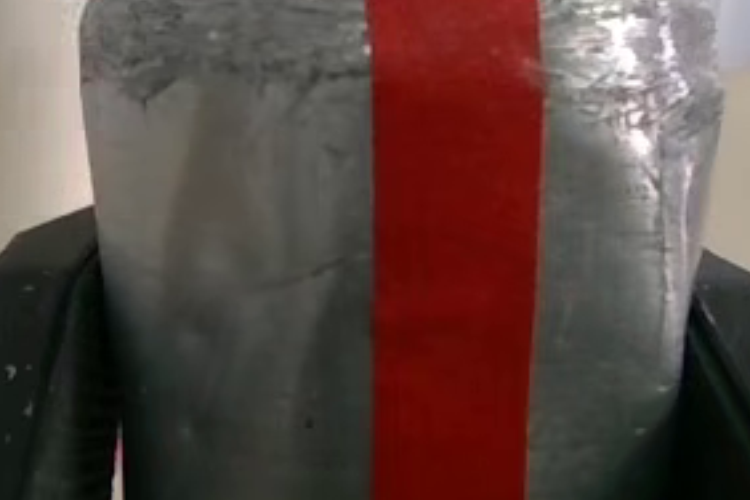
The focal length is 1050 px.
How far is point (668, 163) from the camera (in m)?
0.065
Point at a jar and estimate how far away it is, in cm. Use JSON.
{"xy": [408, 94], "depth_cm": 6.2}
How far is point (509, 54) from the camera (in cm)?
6.2
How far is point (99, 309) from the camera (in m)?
0.082
